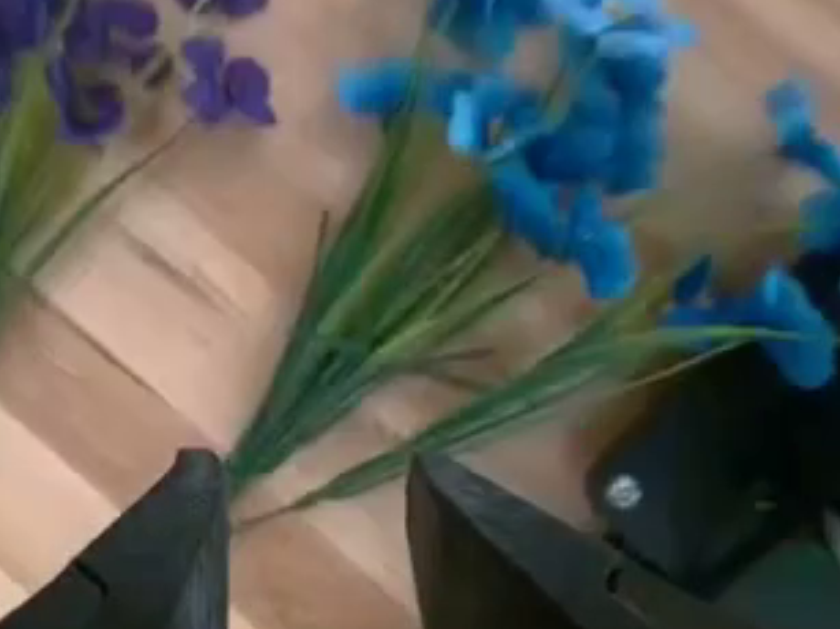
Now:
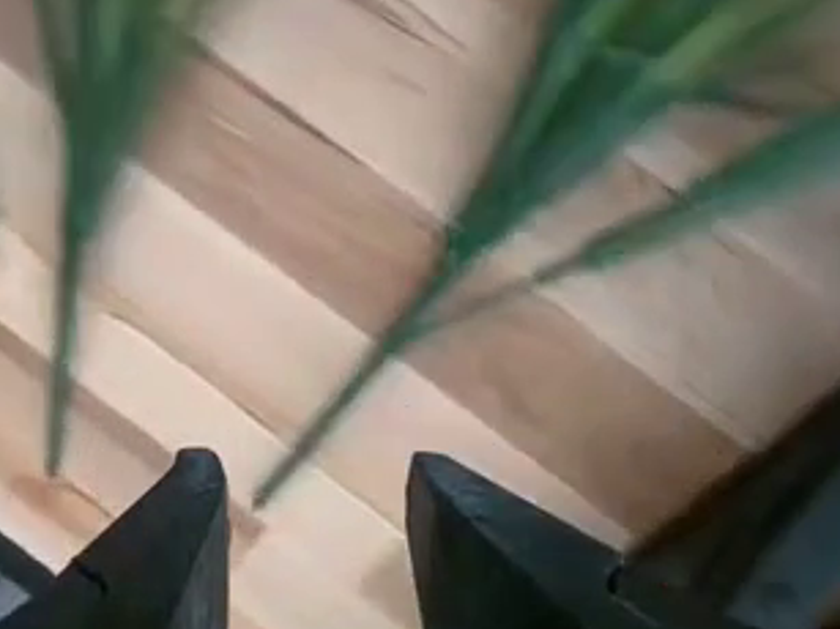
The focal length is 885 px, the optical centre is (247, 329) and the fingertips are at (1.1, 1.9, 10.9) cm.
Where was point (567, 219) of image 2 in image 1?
[323, 457]
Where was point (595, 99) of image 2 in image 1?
[340, 367]
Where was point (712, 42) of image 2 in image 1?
[422, 334]
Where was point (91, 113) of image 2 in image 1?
out of view
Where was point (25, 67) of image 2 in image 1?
out of view
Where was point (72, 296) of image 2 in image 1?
out of view
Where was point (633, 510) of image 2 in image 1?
out of view
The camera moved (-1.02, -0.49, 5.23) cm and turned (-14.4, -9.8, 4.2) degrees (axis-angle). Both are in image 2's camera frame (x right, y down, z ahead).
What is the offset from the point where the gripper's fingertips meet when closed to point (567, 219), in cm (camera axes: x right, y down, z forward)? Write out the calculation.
In image 1: (323, 457)
Lens distortion: small
With the camera's turn undone = (323, 457) rotated by (14.4, 9.8, -4.2) degrees = (481, 222)
Parallax in x = 481 - 567 = -86 px
Pixels from centre = 481 - 247 = 234 px
Depth = (focal length × move right - pixels from centre × move ahead) / parallax = (885 × (-1.02) - 234 × 5.23) / (-86) = (-902.7 - 1223.82) / (-86) = -2126.52 / (-86) = 24.7 cm
Right of the camera = (x - centre x) × depth / focal length = (567 - 247) × 24.7 / 885 = 8.9 cm
Down from the camera = (y - centre y) × depth / focal length = (219 - 329) × 24.7 / 885 = -3.1 cm
From the fingertips = (right, down, depth) - fingertips = (8.9, -3.1, 24.7) - (1.1, 1.9, 10.9) = (7.8, -5.0, 13.8) cm
If I closed now, would that point be between the fingertips? no
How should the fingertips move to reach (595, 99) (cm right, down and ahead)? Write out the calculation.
In image 1: (340, 367)
Lens distortion: small
With the camera's turn undone = (340, 367) rotated by (14.4, 9.8, -4.2) degrees = (496, 126)
Parallax in x = 496 - 595 = -99 px
Pixels from centre = 496 - 247 = 249 px
Depth = (focal length × move right - pixels from centre × move ahead) / parallax = (885 × (-1.02) - 249 × 5.23) / (-99) = (-902.7 - 1302.27) / (-99) = -2204.97 / (-99) = 22.3 cm
Right of the camera = (x - centre x) × depth / focal length = (595 - 247) × 22.3 / 885 = 8.8 cm
Down from the camera = (y - centre y) × depth / focal length = (99 - 329) × 22.3 / 885 = -5.8 cm
From the fingertips = (right, down, depth) - fingertips = (8.8, -5.8, 22.3) - (1.1, 1.9, 10.9) = (7.7, -7.7, 11.4) cm
If I closed now, would that point be between the fingertips? no
